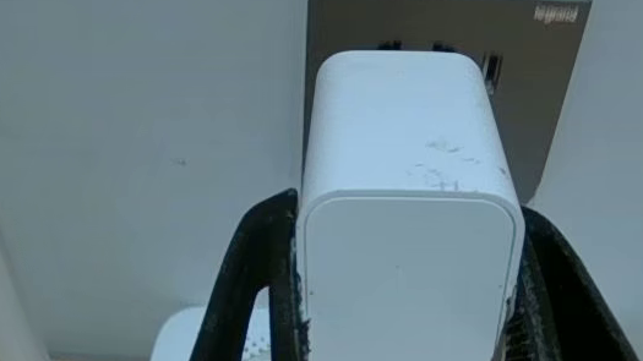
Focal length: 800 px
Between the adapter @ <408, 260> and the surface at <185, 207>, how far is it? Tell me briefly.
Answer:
About 21.5 centimeters, straight-line.
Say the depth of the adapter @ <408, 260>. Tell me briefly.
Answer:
Depth: 10.5 centimeters.
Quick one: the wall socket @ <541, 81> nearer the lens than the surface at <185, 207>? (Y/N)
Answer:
Y
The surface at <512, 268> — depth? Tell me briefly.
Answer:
About 10.5 centimeters.
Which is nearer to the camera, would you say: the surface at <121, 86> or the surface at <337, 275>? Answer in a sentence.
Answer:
The surface at <337, 275> is in front.
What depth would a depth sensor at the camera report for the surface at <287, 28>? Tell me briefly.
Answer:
26.2 centimeters or so.
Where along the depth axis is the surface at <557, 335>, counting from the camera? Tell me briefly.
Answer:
9.7 centimeters.
